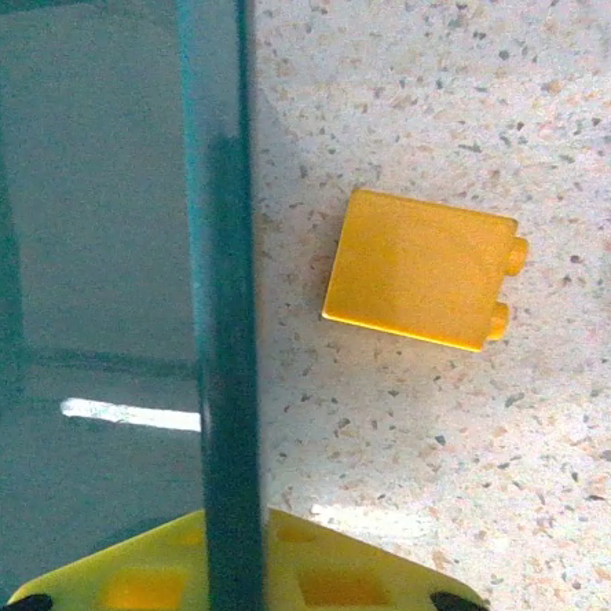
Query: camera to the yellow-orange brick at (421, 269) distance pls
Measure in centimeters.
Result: Somewhere near 12.6 centimeters.
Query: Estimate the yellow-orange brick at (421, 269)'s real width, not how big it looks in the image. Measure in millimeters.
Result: It measures about 39 millimeters.
